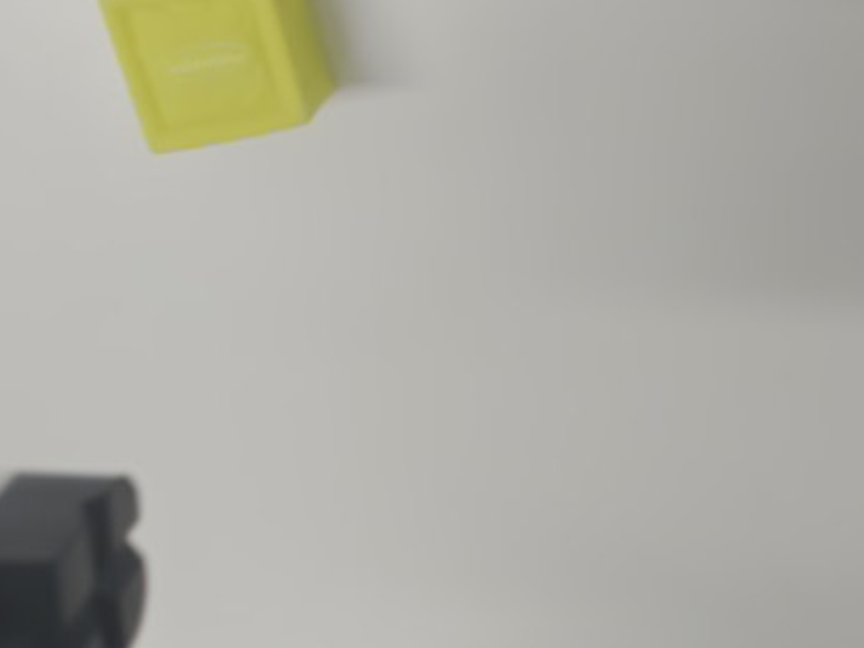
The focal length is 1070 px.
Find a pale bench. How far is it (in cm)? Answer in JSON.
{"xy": [721, 241], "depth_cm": 43.3}
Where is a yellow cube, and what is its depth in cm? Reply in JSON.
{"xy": [220, 49], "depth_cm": 35.4}
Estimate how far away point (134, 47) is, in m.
0.354
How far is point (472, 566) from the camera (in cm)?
48.0
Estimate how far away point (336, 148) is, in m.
0.415
